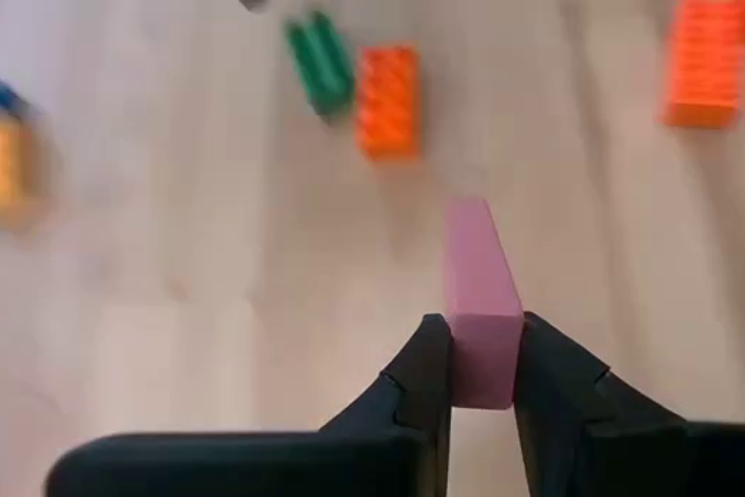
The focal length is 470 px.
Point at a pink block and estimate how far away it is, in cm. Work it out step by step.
Location: (481, 293)
Edge pixels: (447, 306), (519, 301)
Size in pixels = √((519 − 447)² + (306 − 301)²) = 72 px
True size ≈ 1.6 cm
Distance = focal length × true size ÷ size in pixels = 470 × 1.6 ÷ 72 = 10.4 cm
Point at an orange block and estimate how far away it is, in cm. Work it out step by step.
Location: (388, 69)
Edge pixels: (358, 102), (416, 102)
Size in pixels = 416 − 358 = 58 px
True size ≈ 3.4 cm
Distance = focal length × true size ÷ size in pixels = 470 × 3.4 ÷ 58 = 27.6 cm
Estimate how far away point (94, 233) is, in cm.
29.4
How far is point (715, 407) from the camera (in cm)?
19.9
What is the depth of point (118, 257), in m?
0.284
